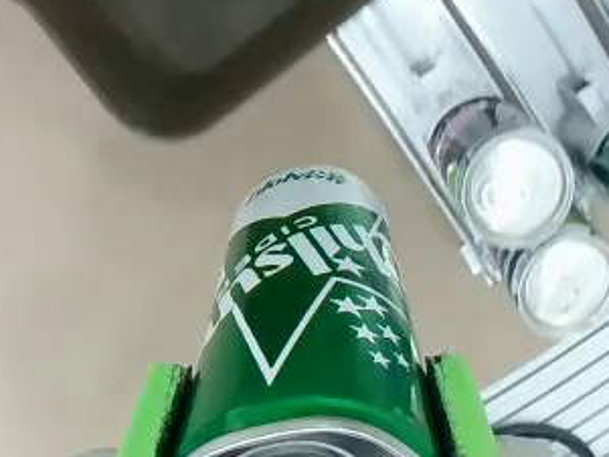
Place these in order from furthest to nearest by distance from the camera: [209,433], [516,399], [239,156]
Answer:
[516,399], [239,156], [209,433]

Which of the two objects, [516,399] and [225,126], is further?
[516,399]

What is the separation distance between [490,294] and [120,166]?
0.271 metres

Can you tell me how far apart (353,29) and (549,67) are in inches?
5.03

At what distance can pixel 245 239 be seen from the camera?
178mm

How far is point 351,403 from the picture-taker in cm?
11.4

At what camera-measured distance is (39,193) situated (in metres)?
0.488

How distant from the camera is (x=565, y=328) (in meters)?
0.349

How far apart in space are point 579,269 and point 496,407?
400mm

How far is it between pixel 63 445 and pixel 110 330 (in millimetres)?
124

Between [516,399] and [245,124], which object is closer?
[245,124]

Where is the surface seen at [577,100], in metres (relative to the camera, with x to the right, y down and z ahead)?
(0.168, -0.075, 0.423)

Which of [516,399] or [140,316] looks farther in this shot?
[516,399]

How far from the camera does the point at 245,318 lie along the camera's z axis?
0.463ft

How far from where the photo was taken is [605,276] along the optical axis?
339 millimetres

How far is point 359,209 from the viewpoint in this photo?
0.612ft

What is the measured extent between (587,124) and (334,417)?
1.170 feet

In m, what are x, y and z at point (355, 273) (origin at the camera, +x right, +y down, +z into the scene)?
(0.011, 0.010, 0.154)

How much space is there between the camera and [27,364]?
538 mm

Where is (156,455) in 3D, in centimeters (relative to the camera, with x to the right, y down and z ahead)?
(-2.4, 3.8, 11.7)

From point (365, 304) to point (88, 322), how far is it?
1.375ft

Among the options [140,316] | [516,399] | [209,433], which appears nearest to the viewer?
[209,433]

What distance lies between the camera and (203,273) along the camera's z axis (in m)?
0.505
